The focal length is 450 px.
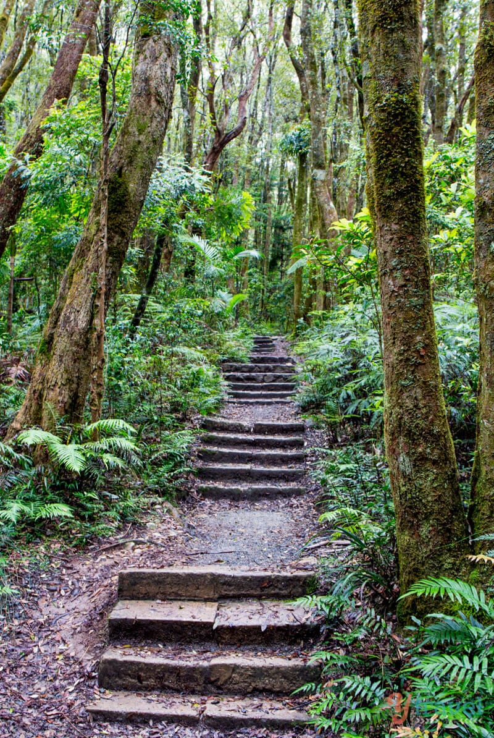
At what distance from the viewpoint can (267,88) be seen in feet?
69.3

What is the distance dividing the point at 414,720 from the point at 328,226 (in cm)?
888

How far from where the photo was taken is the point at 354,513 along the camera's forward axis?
3.12 meters

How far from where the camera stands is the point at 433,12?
10.3m

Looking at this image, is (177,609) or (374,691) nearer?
(374,691)

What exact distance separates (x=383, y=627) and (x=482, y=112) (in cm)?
282

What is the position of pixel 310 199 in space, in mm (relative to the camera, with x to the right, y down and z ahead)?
(2272, -6025, 16047)

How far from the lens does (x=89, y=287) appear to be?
4.80 metres

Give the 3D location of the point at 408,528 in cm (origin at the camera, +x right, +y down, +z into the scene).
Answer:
(89, 87, 248)

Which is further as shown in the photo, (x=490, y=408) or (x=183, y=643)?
(x=183, y=643)

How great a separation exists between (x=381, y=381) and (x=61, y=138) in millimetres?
5156

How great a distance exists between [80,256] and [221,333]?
6395mm

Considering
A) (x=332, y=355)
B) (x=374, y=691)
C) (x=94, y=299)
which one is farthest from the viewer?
(x=332, y=355)

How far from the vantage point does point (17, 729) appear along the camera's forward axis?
2486 mm

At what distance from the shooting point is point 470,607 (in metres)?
2.26

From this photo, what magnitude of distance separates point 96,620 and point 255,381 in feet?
21.1

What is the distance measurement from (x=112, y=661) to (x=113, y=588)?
0.66 m

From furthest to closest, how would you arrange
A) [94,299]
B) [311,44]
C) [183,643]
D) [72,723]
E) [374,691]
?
1. [311,44]
2. [94,299]
3. [183,643]
4. [72,723]
5. [374,691]

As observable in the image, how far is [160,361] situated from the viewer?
256 inches

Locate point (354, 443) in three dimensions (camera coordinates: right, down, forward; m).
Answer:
(1.30, 0.90, 5.46)

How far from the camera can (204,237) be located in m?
11.5

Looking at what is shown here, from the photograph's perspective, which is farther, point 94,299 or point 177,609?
point 94,299

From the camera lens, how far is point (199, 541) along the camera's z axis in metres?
4.38
